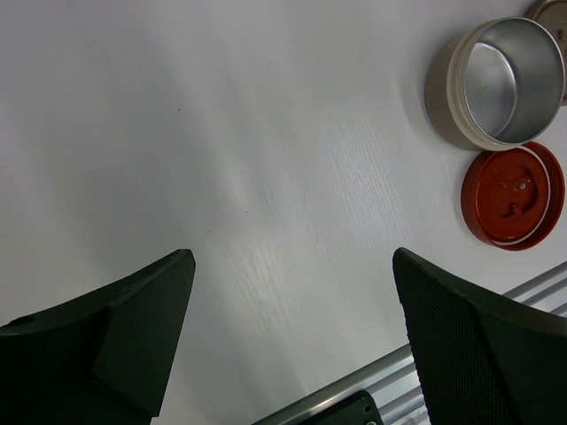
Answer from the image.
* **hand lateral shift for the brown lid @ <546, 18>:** 26.4 centimeters to the right
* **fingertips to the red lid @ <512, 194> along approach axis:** 17.5 centimeters
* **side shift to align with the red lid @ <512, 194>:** 24.0 centimeters to the right
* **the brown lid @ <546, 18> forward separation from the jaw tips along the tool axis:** 30.5 centimeters
